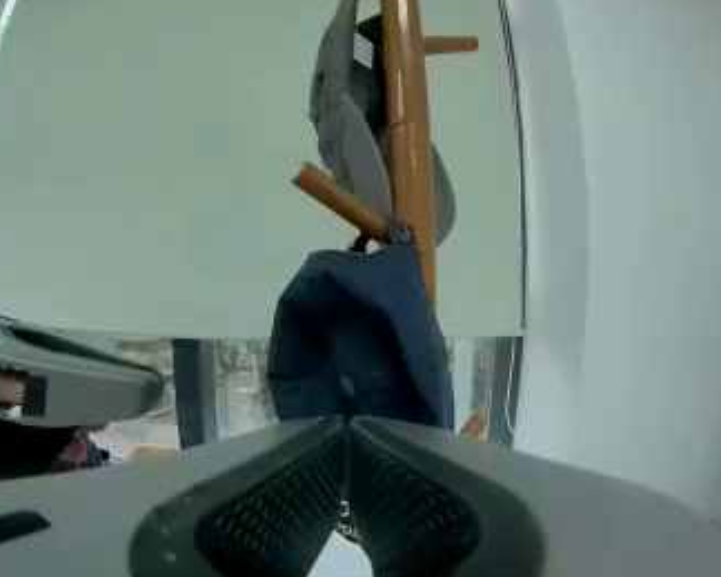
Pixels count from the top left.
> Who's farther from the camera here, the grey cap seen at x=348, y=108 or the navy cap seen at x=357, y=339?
the grey cap
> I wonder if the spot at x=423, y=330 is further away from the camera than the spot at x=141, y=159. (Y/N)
N
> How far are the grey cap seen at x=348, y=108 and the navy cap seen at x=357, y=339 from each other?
about 18.4 centimetres
